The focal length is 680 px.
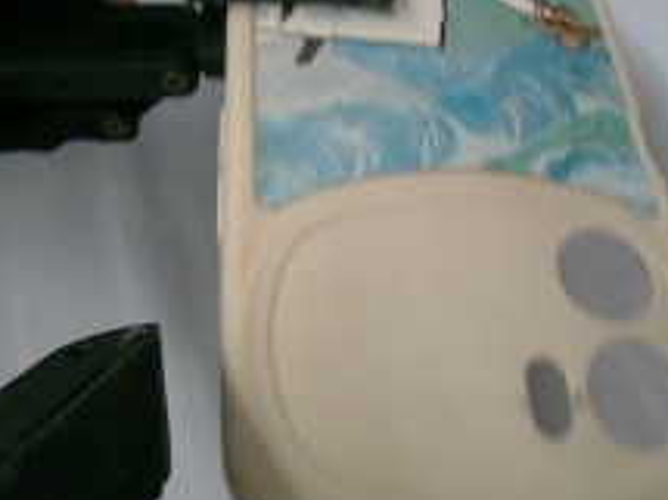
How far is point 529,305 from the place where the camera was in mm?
104

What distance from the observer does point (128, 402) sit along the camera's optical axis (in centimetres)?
8.1

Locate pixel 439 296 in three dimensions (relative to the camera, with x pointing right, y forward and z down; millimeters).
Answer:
(17, 105, 7)

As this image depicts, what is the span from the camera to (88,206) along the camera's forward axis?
10.75 inches

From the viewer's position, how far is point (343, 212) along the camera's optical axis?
111 mm

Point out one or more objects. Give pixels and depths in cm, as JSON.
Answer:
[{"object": "case", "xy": [455, 374], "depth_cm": 10.0}]

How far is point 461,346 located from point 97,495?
0.053 m

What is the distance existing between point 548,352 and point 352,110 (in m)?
0.053

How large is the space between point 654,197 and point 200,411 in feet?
0.490

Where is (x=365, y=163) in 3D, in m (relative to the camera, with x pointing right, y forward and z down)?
(0.006, 0.115, -0.014)

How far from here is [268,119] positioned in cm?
12.0

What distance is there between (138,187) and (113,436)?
0.664 feet

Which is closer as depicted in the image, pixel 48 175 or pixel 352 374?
pixel 352 374

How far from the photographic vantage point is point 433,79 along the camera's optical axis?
124mm

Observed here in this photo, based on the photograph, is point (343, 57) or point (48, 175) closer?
point (343, 57)

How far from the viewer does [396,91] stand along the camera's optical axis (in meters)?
0.122

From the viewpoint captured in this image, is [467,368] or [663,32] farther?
[663,32]

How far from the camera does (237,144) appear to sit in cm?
11.9
